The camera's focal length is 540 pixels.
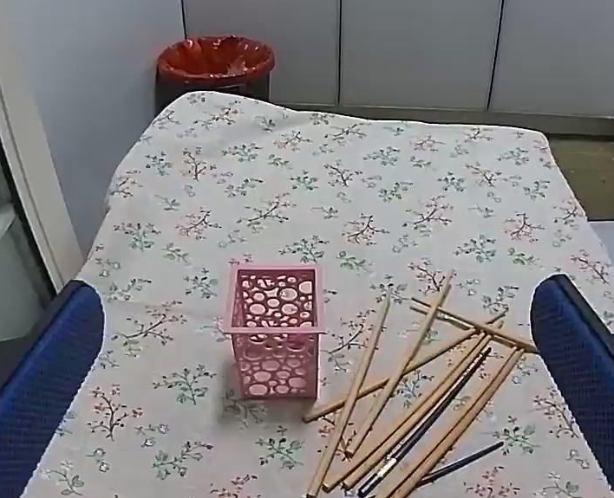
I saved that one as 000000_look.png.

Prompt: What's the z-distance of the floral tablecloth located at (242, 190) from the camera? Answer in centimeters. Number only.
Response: 69.2

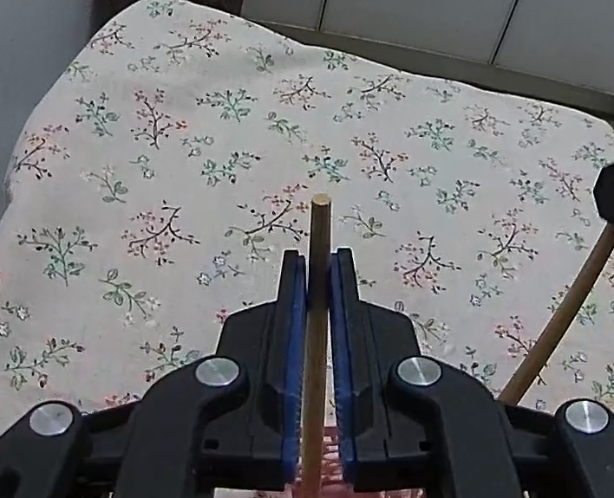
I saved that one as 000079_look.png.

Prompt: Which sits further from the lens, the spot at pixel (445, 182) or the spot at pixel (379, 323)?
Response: spot at pixel (445, 182)

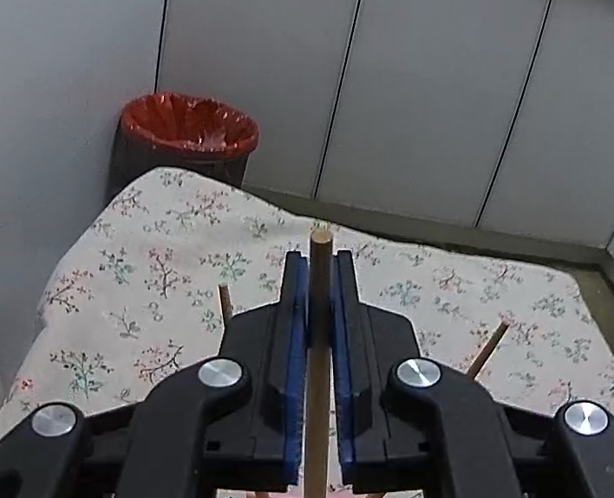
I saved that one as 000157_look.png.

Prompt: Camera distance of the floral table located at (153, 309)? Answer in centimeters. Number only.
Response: 50.5

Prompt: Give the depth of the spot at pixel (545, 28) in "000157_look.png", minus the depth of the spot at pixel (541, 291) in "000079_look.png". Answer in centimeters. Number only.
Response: 57.1

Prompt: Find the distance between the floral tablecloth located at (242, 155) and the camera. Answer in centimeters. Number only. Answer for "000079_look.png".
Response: 44.0

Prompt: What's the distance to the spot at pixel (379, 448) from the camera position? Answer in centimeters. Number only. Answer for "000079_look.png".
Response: 7.2

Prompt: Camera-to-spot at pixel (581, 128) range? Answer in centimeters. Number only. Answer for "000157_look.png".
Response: 110.3

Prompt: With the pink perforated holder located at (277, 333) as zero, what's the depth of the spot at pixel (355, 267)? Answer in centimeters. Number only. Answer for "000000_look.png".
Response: 19.4

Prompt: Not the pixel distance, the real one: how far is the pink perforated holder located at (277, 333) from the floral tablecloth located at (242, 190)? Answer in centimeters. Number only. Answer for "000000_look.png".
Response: 32.7

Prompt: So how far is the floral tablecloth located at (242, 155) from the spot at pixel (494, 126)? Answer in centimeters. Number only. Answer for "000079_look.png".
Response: 27.5

